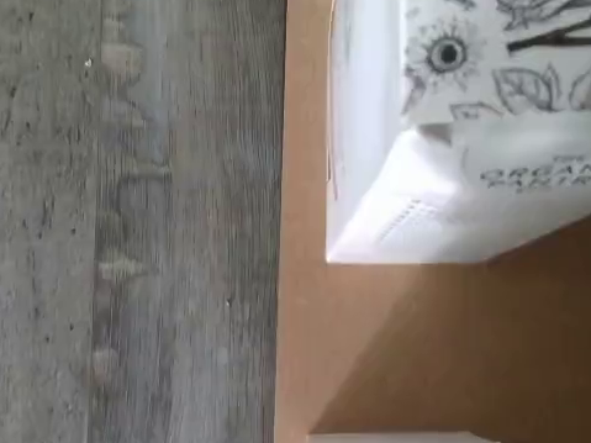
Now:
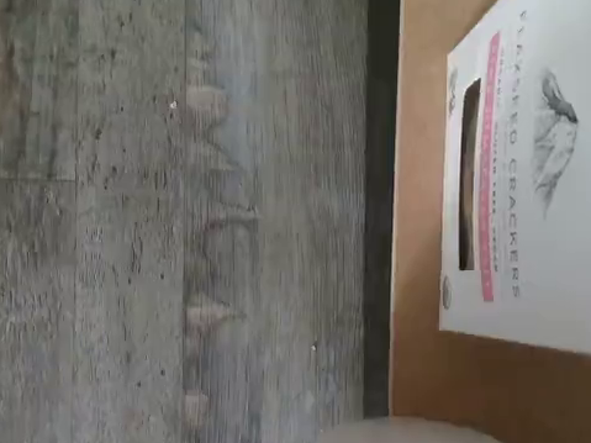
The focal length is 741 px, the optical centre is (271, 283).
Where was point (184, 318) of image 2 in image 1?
[95, 273]
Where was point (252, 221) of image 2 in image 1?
[166, 176]
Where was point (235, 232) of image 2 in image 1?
[148, 187]
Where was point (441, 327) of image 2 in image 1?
[328, 258]
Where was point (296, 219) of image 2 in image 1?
[211, 173]
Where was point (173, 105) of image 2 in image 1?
[88, 63]
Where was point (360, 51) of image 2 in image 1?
[276, 9]
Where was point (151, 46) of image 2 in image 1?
[67, 8]
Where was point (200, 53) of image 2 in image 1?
[116, 14]
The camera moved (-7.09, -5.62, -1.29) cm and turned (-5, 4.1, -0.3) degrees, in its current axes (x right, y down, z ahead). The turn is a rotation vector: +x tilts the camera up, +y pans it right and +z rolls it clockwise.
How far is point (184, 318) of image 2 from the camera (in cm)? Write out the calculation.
Match in image 1: (95, 273)
Lens distortion: small
Corrected for the turn = (95, 273) rotated by (5, -4.1, 0.3) degrees = (37, 206)
Shift in x = 37 - 184 = -147 px
Pixels from centre = 37 - 271 = -234 px
Depth = (focal length * move right - pixels from centre * move ahead) / shift = (741 * (-7.09) - (-234) * (-1.29)) / (-147) = (-5253.69 - 301.86) / (-147) = -5555.55 / (-147) = 37.8 cm
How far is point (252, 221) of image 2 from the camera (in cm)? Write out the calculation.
Match in image 1: (166, 176)
Lens distortion: small
Corrected for the turn = (166, 176) rotated by (5, -4.1, 0.3) degrees = (110, 106)
Shift in x = 110 - 252 = -142 px
Pixels from centre = 110 - 271 = -161 px
Depth = (focal length * move right - pixels from centre * move ahead) / shift = (741 * (-7.09) - (-161) * (-1.29)) / (-142) = (-5253.69 - 207.69) / (-142) = -5461.38 / (-142) = 38.5 cm
